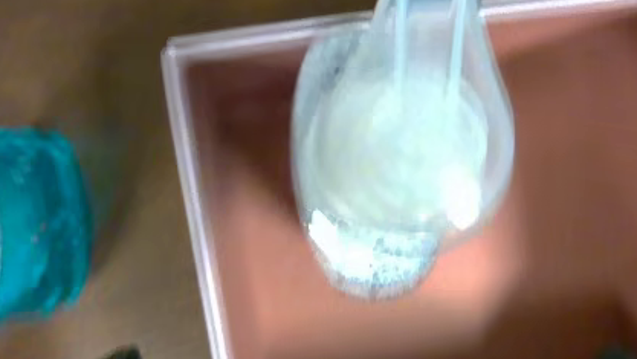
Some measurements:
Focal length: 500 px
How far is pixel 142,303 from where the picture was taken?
Its depth is about 10.0 inches.

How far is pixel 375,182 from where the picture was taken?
Its depth is about 5.0 inches.

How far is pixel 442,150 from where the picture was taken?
Its depth is about 4.9 inches.

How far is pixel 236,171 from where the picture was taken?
Its depth is about 10.0 inches.

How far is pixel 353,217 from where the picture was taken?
Its depth is about 5.4 inches.

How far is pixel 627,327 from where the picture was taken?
Its depth is about 9.6 inches.

